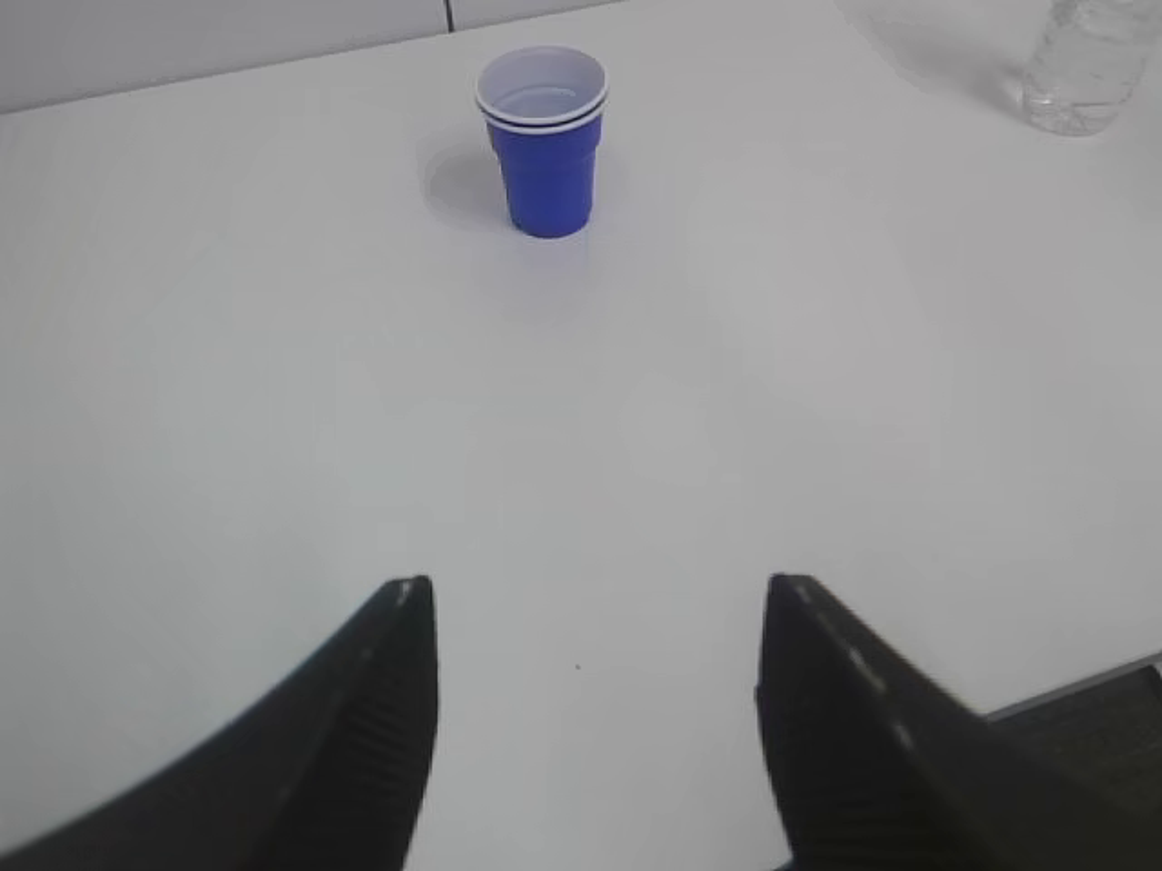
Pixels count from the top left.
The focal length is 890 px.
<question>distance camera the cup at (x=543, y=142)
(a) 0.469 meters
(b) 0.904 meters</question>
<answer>(a)</answer>
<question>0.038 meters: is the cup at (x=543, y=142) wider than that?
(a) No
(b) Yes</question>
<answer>(b)</answer>
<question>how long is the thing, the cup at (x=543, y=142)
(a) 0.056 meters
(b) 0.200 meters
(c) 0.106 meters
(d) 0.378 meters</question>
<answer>(c)</answer>
